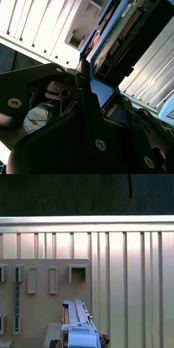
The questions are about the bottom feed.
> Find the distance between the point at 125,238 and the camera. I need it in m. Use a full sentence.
The distance between the lens and the point at 125,238 is 0.485 metres.
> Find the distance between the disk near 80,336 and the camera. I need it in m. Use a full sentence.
The distance between the lens and the disk near 80,336 is 0.130 metres.
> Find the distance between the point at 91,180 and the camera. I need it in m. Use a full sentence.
The distance between the lens and the point at 91,180 is 1.303 metres.
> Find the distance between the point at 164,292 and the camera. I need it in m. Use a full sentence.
The distance between the lens and the point at 164,292 is 0.489 metres.
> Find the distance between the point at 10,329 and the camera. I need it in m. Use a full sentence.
The distance between the lens and the point at 10,329 is 0.442 metres.
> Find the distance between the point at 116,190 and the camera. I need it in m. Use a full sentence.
The distance between the lens and the point at 116,190 is 1.319 metres.
